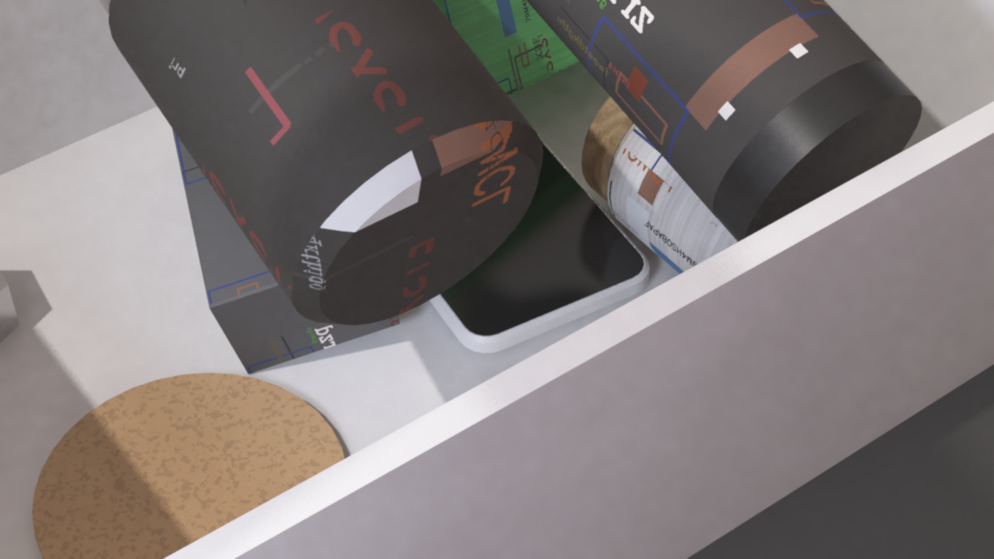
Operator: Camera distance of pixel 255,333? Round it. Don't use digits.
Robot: Sixty-one centimetres
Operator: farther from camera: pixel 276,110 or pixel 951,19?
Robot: Pixel 951,19
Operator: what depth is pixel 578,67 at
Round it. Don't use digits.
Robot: Seventy-four centimetres
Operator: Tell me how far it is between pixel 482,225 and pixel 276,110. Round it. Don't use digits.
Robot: Eight centimetres
